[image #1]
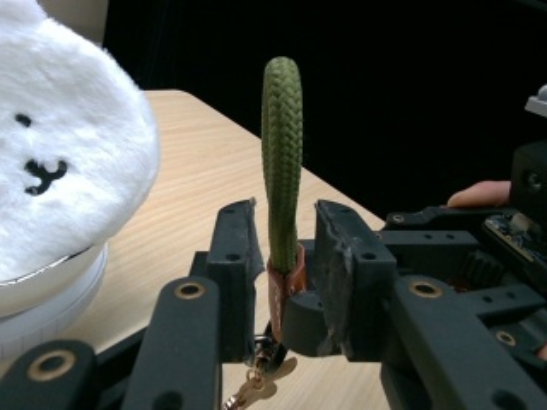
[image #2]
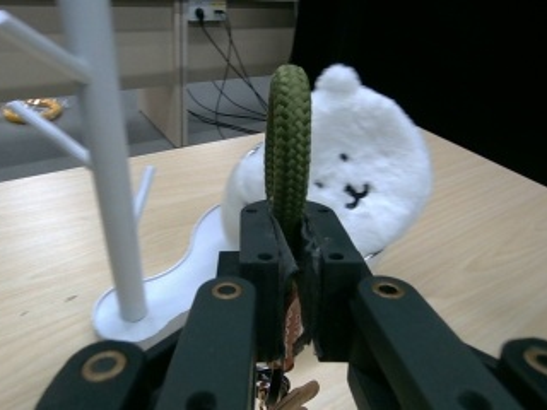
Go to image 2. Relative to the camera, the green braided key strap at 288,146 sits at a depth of 91 mm.
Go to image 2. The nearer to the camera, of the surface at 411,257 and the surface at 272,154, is the surface at 272,154.
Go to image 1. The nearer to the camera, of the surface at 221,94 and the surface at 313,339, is the surface at 313,339.
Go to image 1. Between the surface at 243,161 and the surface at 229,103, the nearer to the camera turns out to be the surface at 243,161.
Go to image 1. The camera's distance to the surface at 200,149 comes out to 503 mm.
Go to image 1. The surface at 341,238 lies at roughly 86 mm from the camera.
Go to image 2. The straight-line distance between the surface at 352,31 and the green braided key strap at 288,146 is 1480 mm.
